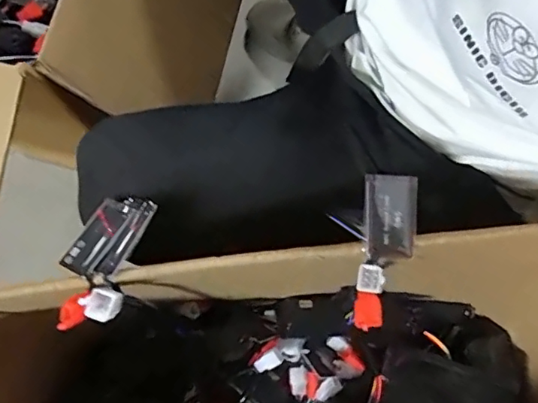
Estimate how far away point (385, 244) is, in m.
0.348
